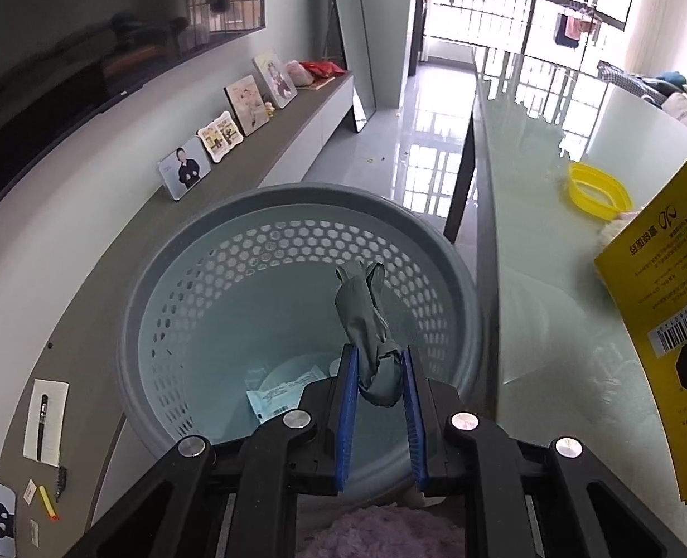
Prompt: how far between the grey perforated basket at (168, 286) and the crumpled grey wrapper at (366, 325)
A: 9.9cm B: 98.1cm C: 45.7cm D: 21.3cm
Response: D: 21.3cm

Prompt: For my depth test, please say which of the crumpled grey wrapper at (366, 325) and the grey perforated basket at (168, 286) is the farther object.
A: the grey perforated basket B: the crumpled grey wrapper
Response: A: the grey perforated basket

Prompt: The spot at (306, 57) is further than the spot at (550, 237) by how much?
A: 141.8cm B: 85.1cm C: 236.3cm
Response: A: 141.8cm

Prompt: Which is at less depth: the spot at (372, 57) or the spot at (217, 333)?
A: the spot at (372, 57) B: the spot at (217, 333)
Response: B: the spot at (217, 333)

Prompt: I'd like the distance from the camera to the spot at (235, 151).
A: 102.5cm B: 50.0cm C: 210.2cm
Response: A: 102.5cm

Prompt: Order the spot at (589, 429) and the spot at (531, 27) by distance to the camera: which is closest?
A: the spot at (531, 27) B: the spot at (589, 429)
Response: B: the spot at (589, 429)

